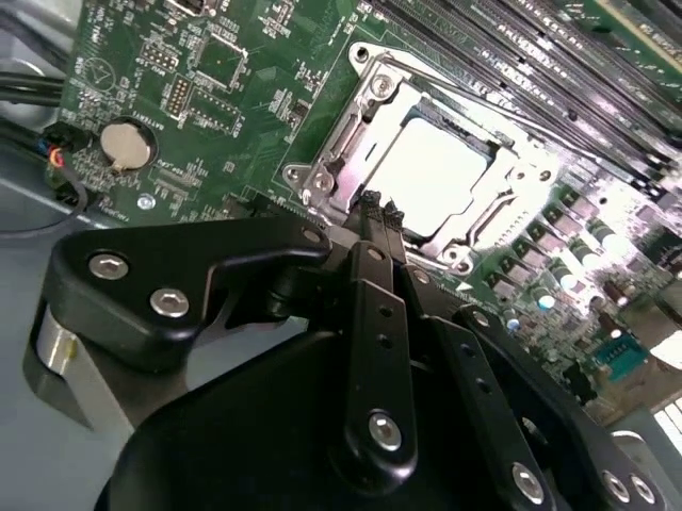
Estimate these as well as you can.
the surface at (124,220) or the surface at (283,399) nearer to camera The surface at (283,399), I think.
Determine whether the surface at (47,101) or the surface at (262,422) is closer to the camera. The surface at (262,422) is closest.
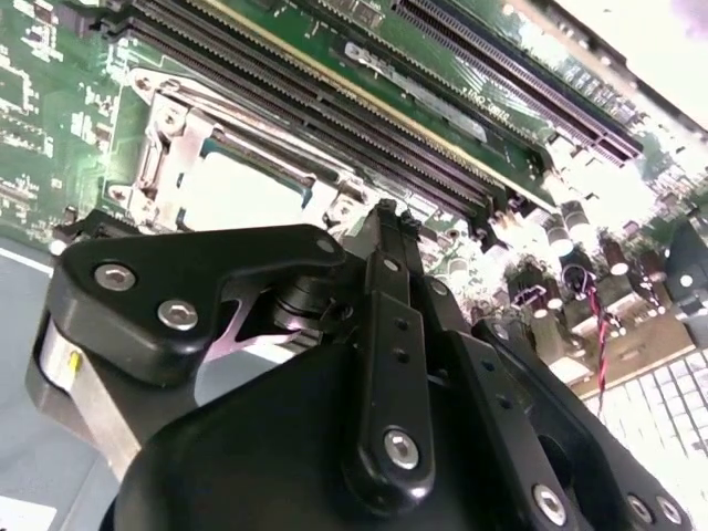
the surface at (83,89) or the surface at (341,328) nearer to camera The surface at (341,328), I think.
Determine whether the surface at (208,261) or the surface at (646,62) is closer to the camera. The surface at (646,62) is closest.
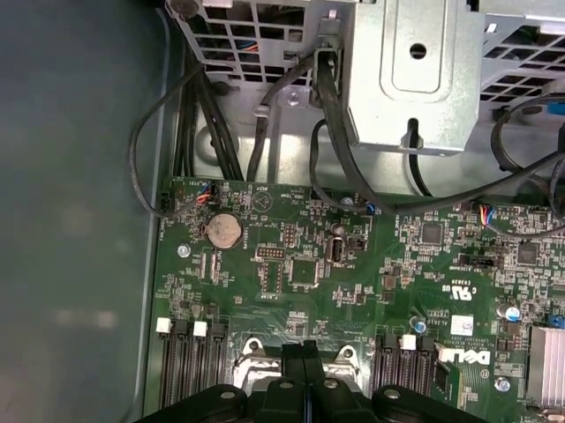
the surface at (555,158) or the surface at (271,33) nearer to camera The surface at (271,33), I think.
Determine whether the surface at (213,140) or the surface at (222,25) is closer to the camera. The surface at (222,25) is closest.
